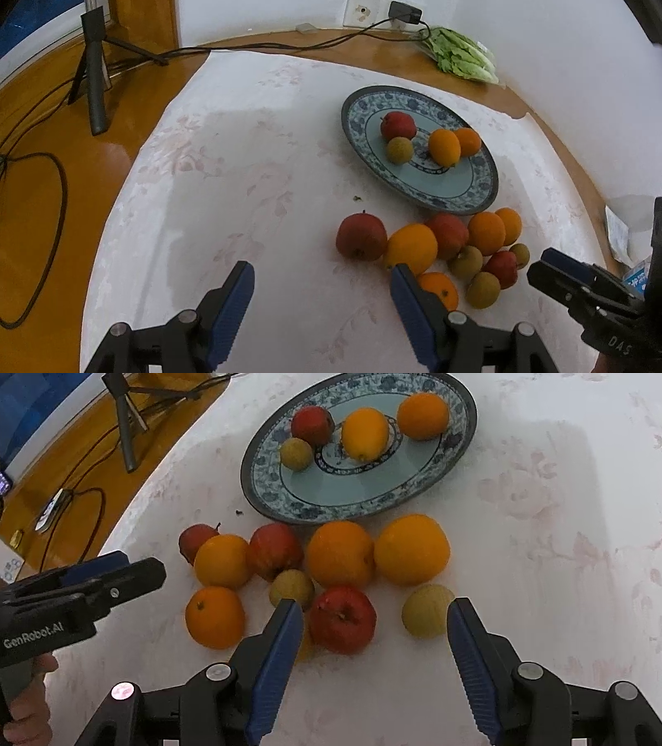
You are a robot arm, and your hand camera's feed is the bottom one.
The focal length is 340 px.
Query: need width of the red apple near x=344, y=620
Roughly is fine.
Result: I'd estimate 3 cm.
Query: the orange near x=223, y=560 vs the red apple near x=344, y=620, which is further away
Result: the orange
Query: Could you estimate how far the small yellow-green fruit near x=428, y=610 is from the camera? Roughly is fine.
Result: 14 cm.
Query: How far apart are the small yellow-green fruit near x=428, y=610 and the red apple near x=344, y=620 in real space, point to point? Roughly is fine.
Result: Looks like 4 cm.
